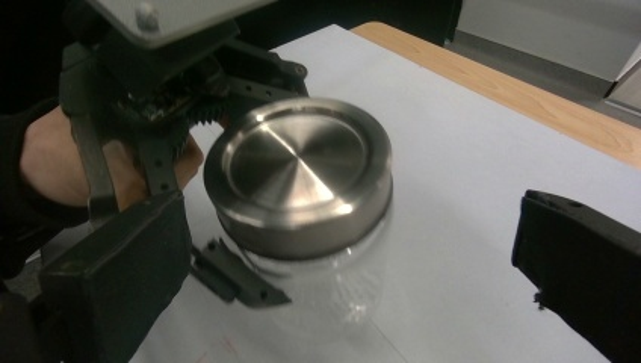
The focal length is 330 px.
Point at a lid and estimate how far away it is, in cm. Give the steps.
Location: (300, 162)
Edges: (204, 179), (390, 179)
Apparent size = 390 - 204 = 186 px
Physical size ≈ 6.9 cm
Distance = focal length × physical size / apparent size = 330 × 6.9 / 186 = 12.2 cm
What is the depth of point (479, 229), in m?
0.288
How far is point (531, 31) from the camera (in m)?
1.541
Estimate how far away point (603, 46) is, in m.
1.387
